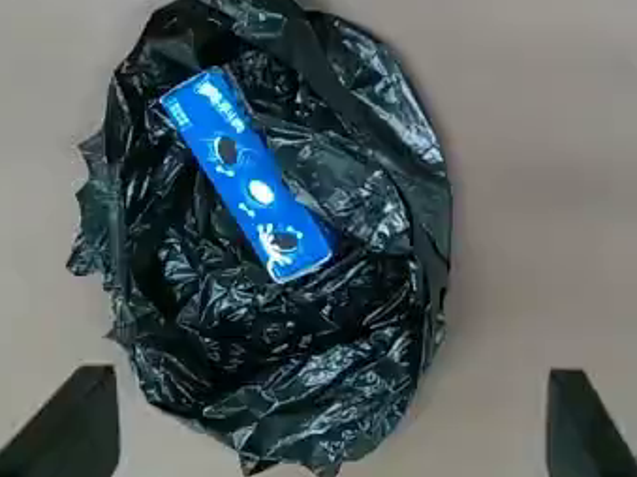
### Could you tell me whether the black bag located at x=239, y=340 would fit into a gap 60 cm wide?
yes

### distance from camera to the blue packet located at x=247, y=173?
approximately 56.4 cm

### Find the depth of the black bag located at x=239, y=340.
approximately 65.4 cm

